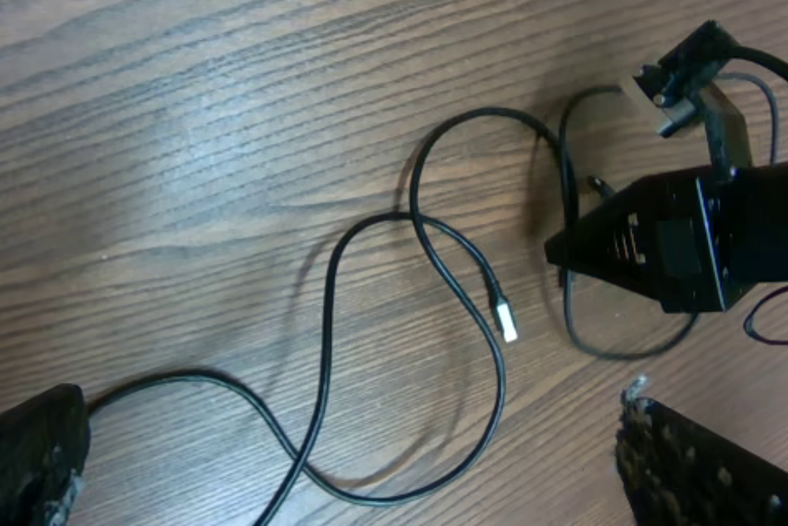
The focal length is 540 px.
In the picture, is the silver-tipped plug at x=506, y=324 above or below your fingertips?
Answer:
Above.
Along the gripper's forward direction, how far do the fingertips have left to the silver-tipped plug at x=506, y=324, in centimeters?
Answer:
21.8 centimeters.
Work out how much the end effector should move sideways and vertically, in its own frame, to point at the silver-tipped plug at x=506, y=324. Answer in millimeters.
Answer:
Right by 94 millimeters and down by 139 millimeters.
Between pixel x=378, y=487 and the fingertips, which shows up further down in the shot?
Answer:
Pixel x=378, y=487.
